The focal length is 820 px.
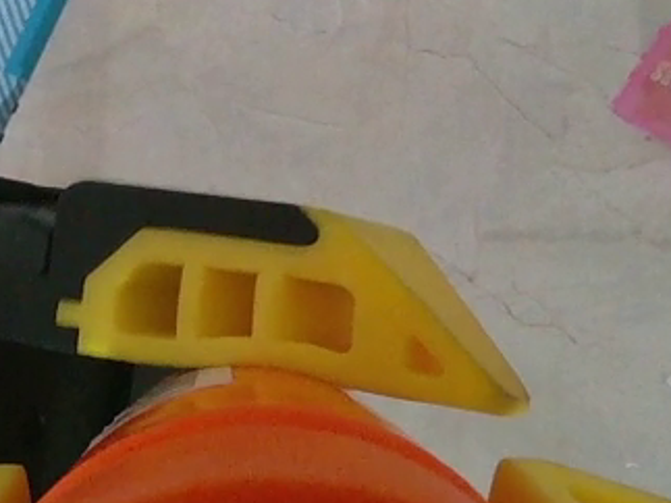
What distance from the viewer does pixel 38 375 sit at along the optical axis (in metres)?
0.140

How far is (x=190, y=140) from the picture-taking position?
0.490 meters

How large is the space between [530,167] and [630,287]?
64 millimetres

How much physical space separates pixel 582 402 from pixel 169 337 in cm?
23.6

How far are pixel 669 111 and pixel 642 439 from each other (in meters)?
0.116

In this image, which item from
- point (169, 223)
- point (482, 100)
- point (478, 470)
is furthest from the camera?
point (482, 100)

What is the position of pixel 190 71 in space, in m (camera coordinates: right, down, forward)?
(-0.092, -0.113, 0.503)

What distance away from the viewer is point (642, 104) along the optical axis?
12.01 inches

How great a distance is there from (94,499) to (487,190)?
31.1cm

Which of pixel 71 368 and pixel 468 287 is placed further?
pixel 468 287

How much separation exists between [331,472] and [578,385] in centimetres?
27.4

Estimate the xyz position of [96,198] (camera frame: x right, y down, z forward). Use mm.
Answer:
(-36, -8, 118)

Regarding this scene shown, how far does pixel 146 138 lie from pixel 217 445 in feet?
1.542

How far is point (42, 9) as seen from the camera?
0.681 metres

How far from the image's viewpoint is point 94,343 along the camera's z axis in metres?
0.117

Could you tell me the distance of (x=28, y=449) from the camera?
0.140m

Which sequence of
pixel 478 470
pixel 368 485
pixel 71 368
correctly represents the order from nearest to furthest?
1. pixel 368 485
2. pixel 71 368
3. pixel 478 470

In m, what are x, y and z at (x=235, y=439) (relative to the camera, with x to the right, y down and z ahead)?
(-0.009, 0.017, 0.072)

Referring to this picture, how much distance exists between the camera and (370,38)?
0.416m

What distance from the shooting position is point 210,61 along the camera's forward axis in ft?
1.611

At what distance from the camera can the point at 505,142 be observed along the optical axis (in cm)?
36.0

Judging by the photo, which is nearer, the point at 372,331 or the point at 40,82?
the point at 372,331
